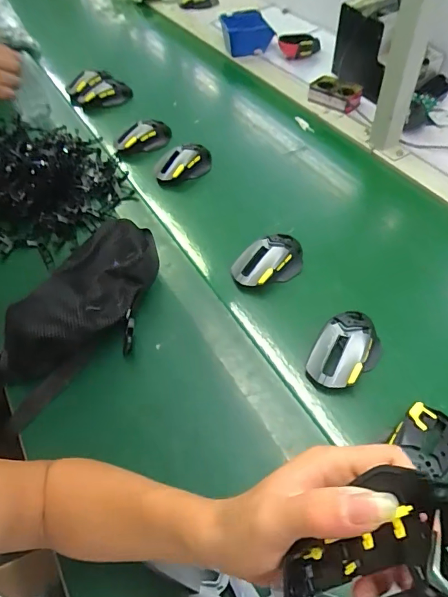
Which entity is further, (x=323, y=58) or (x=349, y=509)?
(x=323, y=58)

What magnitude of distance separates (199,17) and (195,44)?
6.6 centimetres

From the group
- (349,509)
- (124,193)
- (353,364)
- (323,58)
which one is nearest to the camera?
(349,509)

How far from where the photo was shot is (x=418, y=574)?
0.202m

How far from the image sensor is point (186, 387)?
0.529m

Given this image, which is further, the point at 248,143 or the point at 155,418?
the point at 248,143

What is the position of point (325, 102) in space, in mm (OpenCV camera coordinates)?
(203, -395, 859)

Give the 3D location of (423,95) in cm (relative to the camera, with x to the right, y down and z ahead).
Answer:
(38.9, -39.5, 83.1)

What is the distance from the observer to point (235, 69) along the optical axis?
3.197 feet

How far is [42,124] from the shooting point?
0.853m

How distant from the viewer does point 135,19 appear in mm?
1214

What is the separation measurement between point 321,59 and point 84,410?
3.031ft

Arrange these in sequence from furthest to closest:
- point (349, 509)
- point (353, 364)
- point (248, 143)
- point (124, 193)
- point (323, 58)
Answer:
point (323, 58)
point (248, 143)
point (124, 193)
point (353, 364)
point (349, 509)

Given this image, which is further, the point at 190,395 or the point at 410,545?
the point at 190,395

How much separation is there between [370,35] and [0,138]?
2.423ft

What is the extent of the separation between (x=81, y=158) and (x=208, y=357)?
468mm

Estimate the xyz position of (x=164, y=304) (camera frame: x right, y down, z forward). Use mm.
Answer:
(-79, 8, 574)

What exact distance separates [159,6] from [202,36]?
0.635 ft

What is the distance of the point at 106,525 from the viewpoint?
326 millimetres

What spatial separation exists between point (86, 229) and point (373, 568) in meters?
0.609

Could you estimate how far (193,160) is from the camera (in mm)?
753

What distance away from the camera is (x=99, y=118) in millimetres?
928

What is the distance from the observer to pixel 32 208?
0.694m
